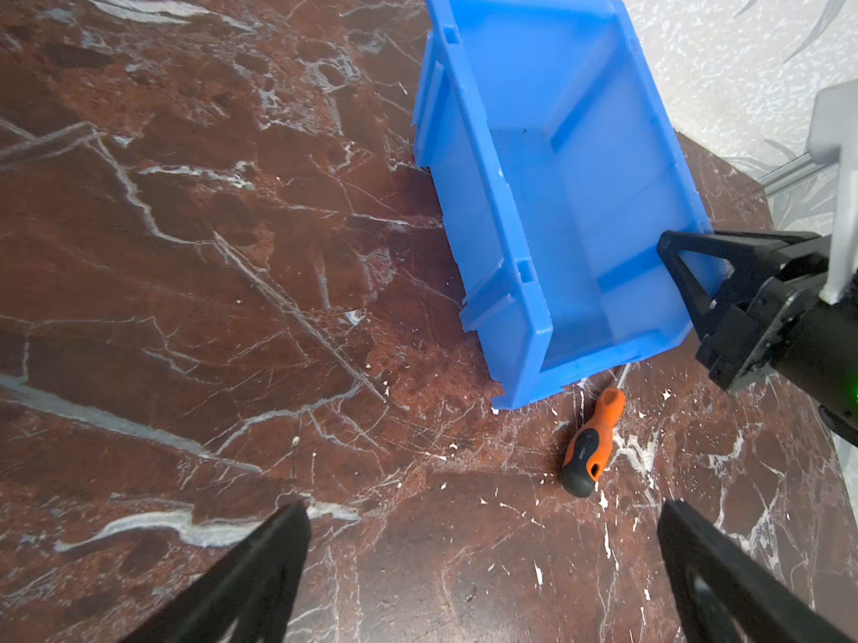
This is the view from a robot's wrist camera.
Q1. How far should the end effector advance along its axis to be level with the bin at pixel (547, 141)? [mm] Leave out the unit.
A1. 330

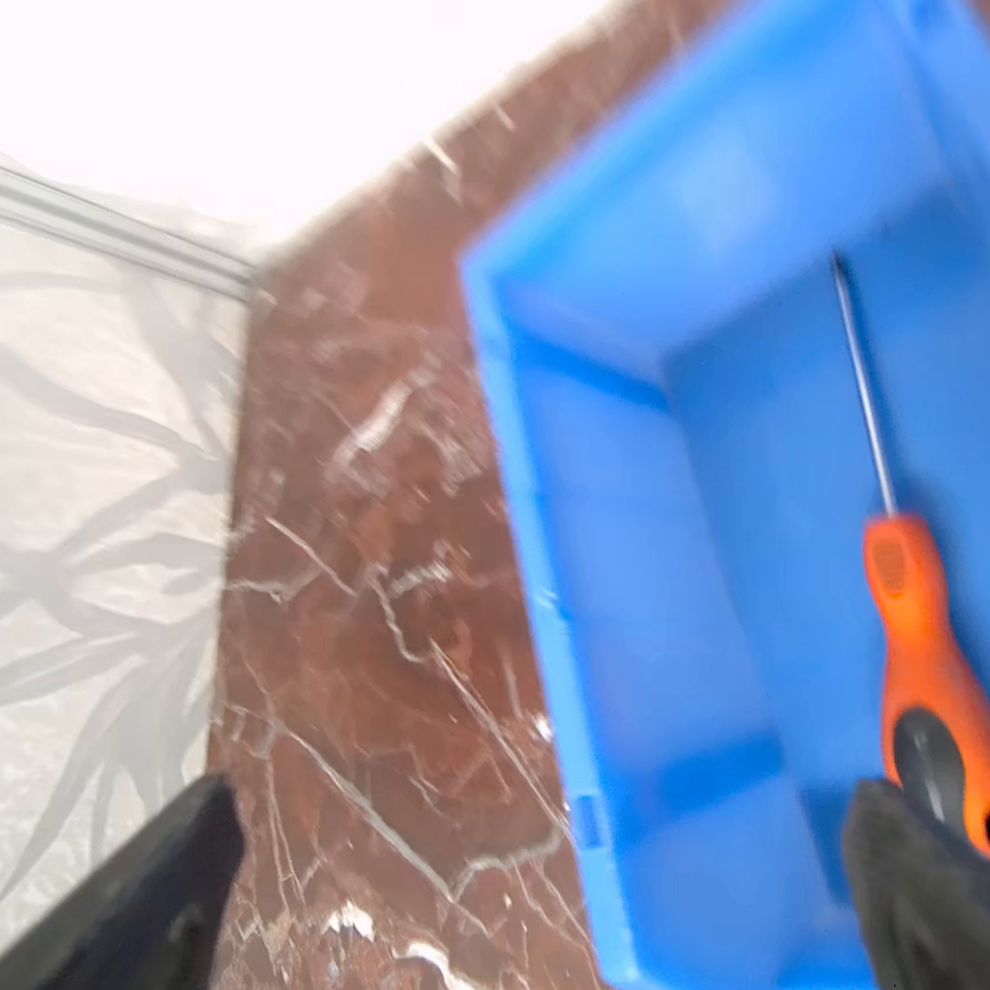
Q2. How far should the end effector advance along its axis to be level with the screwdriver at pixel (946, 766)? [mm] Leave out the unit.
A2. 62

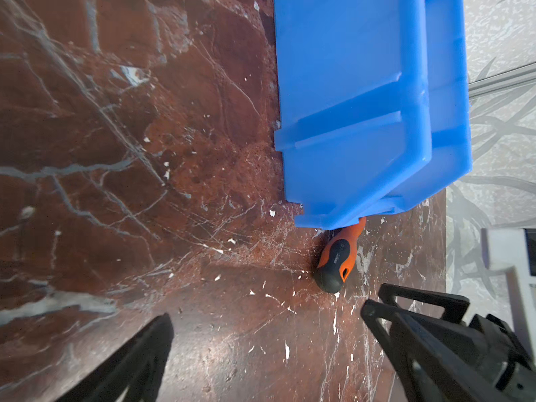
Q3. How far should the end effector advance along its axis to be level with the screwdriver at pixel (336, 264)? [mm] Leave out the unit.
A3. 97

